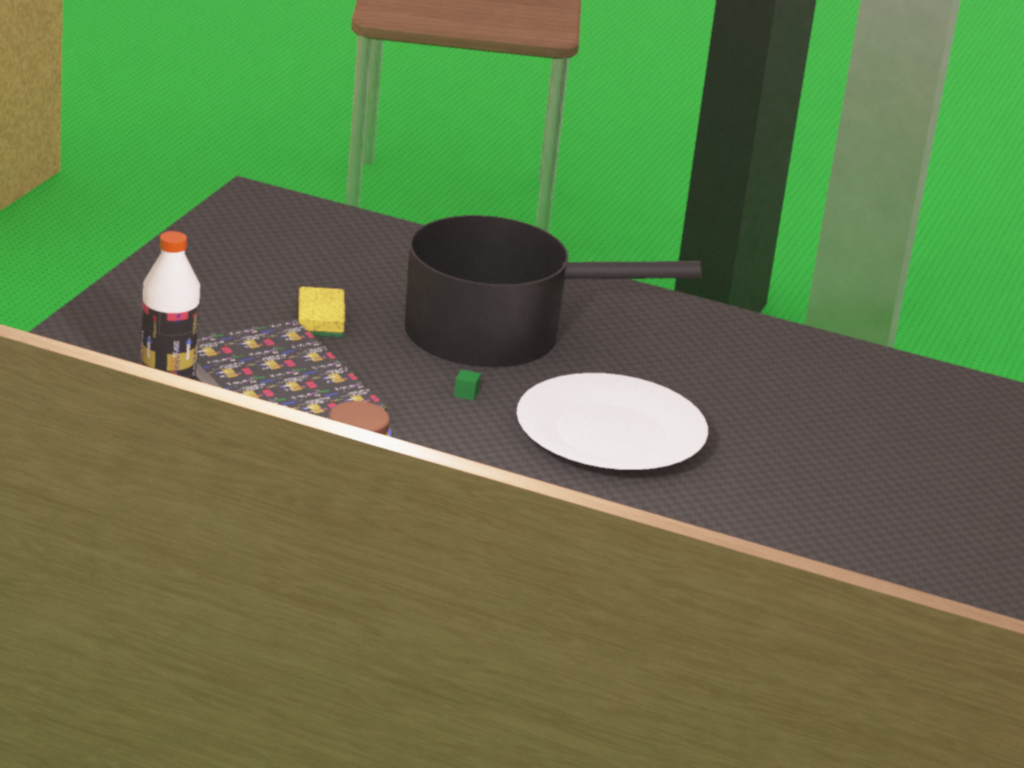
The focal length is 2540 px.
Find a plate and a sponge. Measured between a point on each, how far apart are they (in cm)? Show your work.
Plate: pixel (612, 421), depth ≈ 304.3 cm
Sponge: pixel (322, 311), depth ≈ 317.4 cm
Difference across the image ≈ 38.3 cm
Depth difference = 317.4 - 304.3 = 13.1 cm
Total distance = √(difference across the image² + depth difference²) = √(38.3² + 13.1²) = 40.5 cm
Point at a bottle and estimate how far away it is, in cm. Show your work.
Pixel: (171, 311)
Edge pixels: (143, 304), (198, 306)
Apparent size = √((198 - 143)² + (306 - 304)²) = 55 px
Physical size ≈ 6.3 cm
Depth = focal length × physical size / apparent size = 2540 × 6.3 / 55 = 290.9 cm
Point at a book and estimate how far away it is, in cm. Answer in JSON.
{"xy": [279, 368], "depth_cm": 303.7}
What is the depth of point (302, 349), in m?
3.08
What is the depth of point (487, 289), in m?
3.08
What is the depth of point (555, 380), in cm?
308.8
